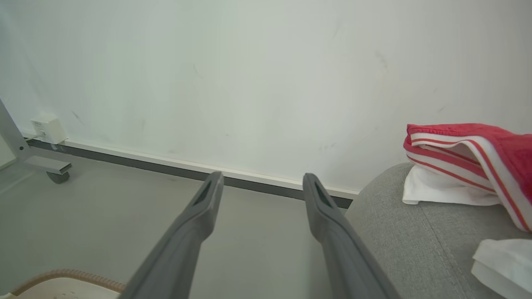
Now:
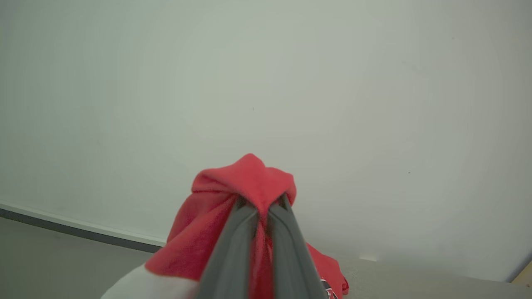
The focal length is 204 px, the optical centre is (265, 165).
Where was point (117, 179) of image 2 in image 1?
[200, 100]
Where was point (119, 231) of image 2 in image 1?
[210, 162]
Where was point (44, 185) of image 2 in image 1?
[131, 119]
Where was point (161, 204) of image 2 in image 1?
[251, 125]
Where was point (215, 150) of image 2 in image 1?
[316, 33]
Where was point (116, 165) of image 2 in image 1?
[195, 82]
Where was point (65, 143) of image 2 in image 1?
[139, 64]
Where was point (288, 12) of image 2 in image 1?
out of view
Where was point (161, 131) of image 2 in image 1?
[242, 19]
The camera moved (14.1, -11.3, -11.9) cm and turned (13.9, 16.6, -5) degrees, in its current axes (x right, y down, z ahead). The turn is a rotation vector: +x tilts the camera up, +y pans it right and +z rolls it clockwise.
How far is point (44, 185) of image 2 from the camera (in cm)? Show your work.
In image 1: (131, 119)
Lens distortion: too large to triangulate
Estimated depth ≈ 63.2 cm
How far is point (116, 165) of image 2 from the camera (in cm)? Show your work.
In image 1: (195, 82)
Lens distortion: small
With the camera's turn undone = (195, 82) rotated by (-13.9, -16.6, 5) degrees = (134, 119)
Parallax in y = 119 − 165 = -46 px
Pixels from centre = 119 − 165 = -46 px
Depth = (focal length × move down − pixels from centre × move ahead) / parallax = (204 × (-11.3) − (-46) × (-11.9)) / (-46) = (-2305.2 − 547.4) / (-46) = -2852.6 / (-46) = 62.0 cm
